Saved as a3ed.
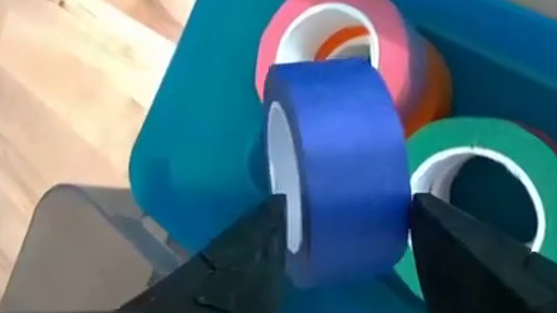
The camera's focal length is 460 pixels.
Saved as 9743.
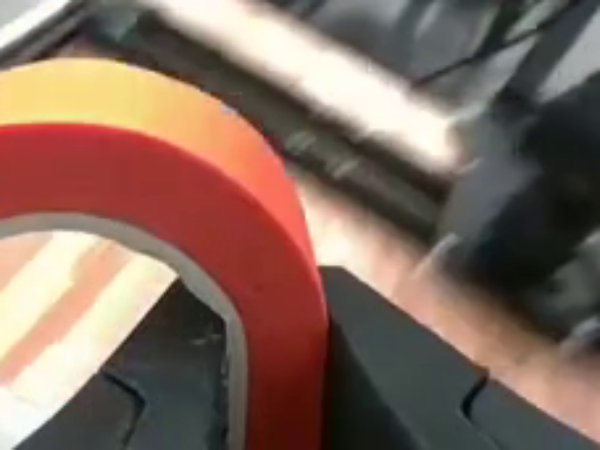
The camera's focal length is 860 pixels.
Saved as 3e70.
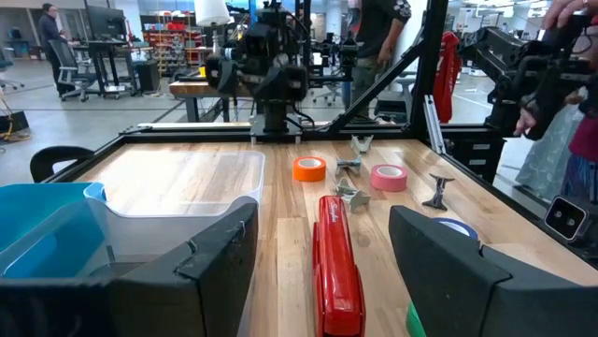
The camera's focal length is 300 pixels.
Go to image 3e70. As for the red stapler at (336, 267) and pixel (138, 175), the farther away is pixel (138, 175).
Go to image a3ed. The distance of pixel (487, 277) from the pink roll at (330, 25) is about 12 cm.
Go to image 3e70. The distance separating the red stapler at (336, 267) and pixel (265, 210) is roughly 21 cm.
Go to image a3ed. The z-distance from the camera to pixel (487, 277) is 7 cm.
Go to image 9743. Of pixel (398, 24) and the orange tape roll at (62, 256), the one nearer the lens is the orange tape roll at (62, 256).
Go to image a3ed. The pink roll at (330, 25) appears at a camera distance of 17 cm.
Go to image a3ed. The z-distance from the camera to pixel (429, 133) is 14 cm.
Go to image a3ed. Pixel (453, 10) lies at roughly 14 cm from the camera.
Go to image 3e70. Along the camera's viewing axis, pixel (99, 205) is 32 cm out.
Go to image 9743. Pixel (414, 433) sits 7 cm from the camera.
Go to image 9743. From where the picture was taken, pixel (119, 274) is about 50 cm away.
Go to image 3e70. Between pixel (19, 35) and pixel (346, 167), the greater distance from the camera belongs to pixel (19, 35).
